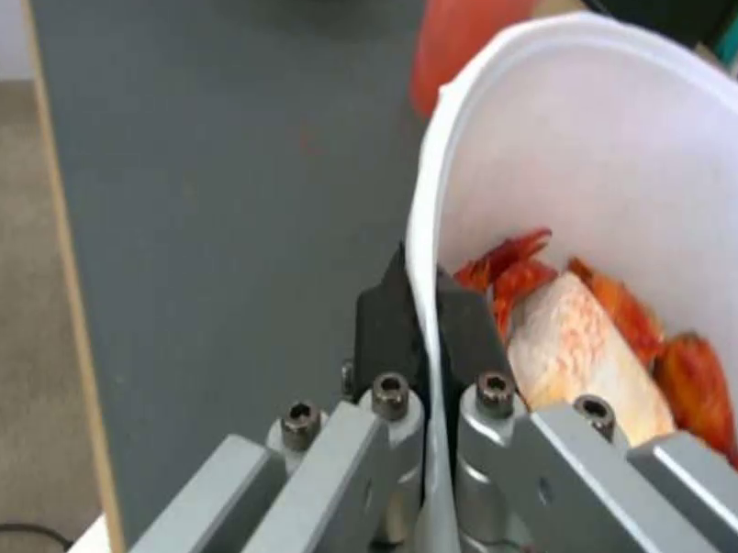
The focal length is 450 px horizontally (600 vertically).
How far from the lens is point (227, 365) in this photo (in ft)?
0.723

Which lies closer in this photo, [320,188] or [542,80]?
[542,80]

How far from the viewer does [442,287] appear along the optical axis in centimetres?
12.1

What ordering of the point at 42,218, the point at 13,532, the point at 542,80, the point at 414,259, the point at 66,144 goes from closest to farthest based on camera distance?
the point at 414,259, the point at 542,80, the point at 66,144, the point at 13,532, the point at 42,218

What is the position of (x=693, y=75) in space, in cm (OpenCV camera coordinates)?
(13.6, -6.3, 18.3)

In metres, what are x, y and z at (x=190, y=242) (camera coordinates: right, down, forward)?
(-0.099, -0.014, 0.249)

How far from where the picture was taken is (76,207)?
237 mm

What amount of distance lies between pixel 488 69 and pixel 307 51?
23.0 centimetres

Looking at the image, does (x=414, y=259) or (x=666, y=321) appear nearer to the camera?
(x=414, y=259)

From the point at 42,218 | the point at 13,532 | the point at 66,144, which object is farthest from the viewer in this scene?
the point at 42,218

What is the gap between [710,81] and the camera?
0.601 ft

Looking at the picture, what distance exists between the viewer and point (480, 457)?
89 millimetres

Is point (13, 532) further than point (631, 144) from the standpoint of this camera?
Yes

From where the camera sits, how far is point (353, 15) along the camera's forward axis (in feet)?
1.272

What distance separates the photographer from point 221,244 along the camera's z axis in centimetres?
25.2

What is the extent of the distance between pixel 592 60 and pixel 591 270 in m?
0.082

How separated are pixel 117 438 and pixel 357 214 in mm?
161

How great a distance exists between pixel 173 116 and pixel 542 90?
226 millimetres

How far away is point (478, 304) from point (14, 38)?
155.6 cm

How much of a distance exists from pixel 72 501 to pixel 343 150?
83.9cm

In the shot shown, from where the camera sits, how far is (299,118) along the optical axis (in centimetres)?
31.4

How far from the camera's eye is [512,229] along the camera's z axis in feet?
0.729

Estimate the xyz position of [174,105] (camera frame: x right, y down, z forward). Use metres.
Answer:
(-0.128, -0.085, 0.294)
